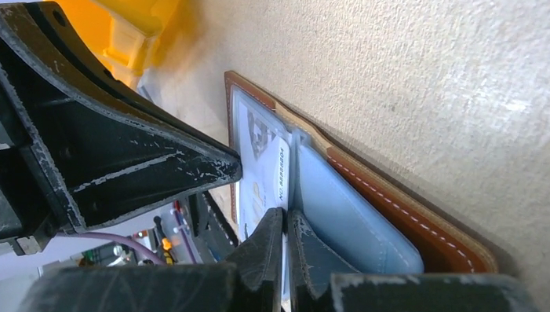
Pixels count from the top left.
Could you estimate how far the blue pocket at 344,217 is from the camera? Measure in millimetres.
I'd say 109 millimetres.
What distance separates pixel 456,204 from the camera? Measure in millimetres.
It's roughly 80 millimetres from the lens.
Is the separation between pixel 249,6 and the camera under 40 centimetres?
Yep.
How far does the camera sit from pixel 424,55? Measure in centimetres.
Close to 7.7 centimetres.
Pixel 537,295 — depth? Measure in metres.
Looks like 0.067 metres.
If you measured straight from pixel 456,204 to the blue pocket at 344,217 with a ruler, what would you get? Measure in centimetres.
My estimate is 3.7 centimetres.
